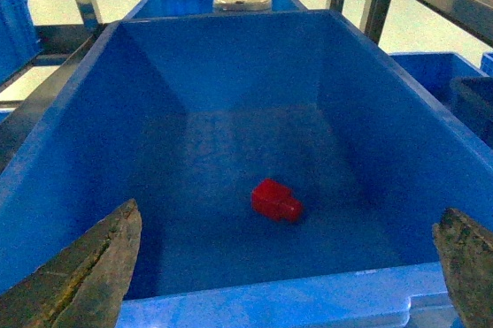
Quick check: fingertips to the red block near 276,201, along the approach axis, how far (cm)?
24.1 centimeters

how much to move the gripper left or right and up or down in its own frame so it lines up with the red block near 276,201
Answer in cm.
right by 0.9 centimeters, then down by 20.4 centimeters

